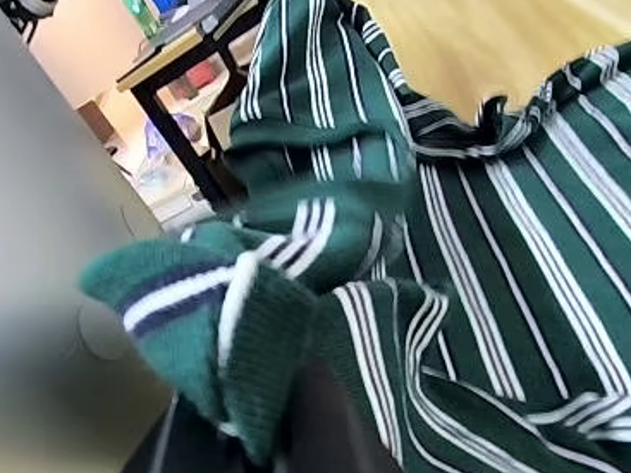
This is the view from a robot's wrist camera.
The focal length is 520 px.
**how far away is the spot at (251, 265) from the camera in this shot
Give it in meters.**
0.065 m

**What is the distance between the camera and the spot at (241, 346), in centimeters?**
6.2 cm

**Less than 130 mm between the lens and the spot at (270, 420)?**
Yes

